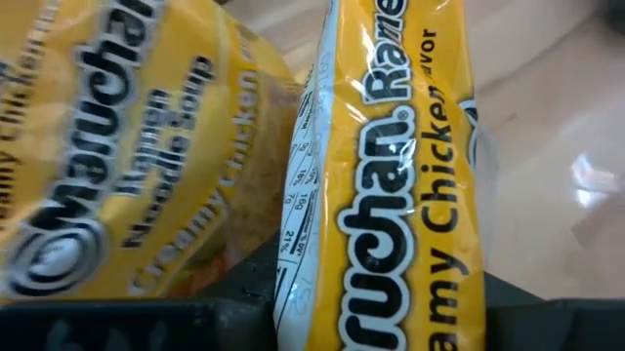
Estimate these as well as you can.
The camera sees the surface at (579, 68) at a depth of 19 cm.
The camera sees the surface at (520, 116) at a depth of 19 cm.
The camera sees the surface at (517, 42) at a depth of 20 cm.
